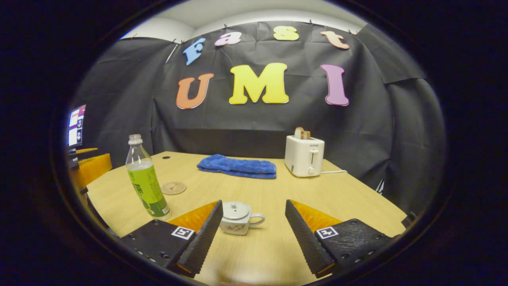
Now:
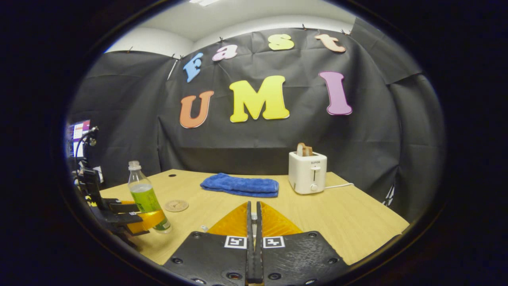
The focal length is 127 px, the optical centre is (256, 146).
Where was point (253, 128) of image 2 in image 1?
[251, 111]
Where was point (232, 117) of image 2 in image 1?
[231, 99]
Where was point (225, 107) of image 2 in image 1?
[224, 90]
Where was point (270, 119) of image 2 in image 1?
[270, 103]
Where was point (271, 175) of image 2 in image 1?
[267, 158]
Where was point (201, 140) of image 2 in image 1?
[197, 121]
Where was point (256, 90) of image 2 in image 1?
[257, 75]
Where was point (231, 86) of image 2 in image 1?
[232, 70]
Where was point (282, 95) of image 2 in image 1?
[283, 81]
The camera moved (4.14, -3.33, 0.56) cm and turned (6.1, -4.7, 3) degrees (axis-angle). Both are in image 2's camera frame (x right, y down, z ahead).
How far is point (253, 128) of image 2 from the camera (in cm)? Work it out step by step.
In image 1: (251, 111)
Lens distortion: too large to triangulate
Estimated depth ≈ 70.5 cm
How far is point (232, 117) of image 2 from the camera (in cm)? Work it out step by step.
In image 1: (231, 99)
Lens distortion: too large to triangulate
Estimated depth ≈ 74.2 cm
